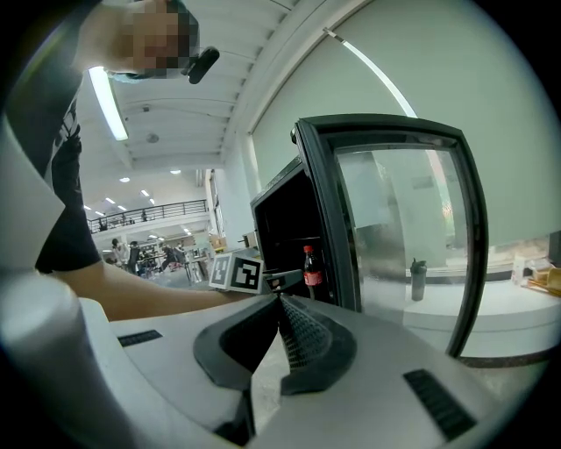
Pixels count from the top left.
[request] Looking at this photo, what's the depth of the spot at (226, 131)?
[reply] ~6.6 ft.
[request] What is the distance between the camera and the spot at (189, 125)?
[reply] ~5.4 ft.
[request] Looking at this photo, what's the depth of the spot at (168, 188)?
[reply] ~12.5 ft.
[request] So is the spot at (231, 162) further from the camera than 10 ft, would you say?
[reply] No.
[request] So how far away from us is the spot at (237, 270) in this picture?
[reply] ~0.7 ft.
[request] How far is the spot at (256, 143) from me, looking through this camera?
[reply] ~6.1 ft.
